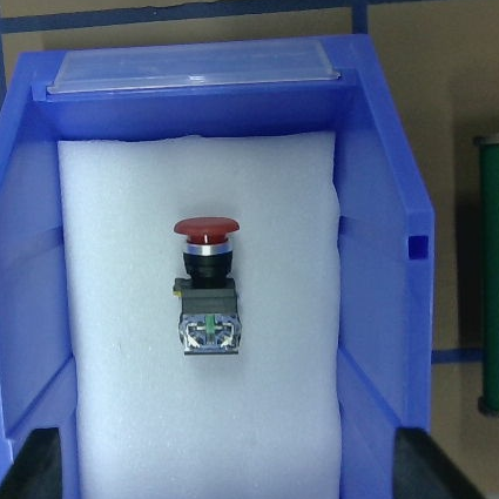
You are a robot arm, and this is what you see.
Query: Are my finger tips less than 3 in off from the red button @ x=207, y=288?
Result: no
